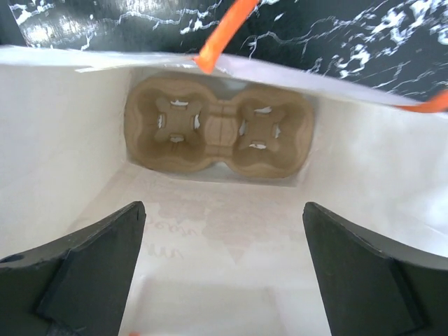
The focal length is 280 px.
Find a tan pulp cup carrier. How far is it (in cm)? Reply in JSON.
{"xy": [180, 129], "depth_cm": 35.2}
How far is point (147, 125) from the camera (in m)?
0.320
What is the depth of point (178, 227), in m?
0.219
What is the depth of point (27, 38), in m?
0.311
